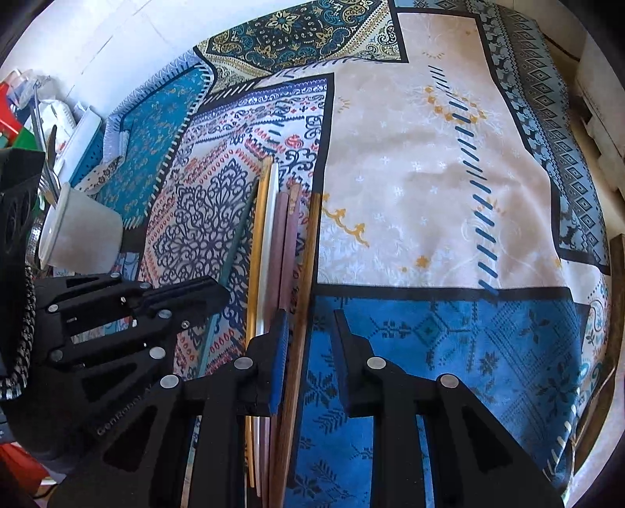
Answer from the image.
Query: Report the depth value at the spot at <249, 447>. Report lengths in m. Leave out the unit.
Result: 0.119
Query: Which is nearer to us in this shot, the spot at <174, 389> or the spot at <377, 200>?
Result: spot at <174, 389>
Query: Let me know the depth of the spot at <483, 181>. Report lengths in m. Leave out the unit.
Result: 0.117
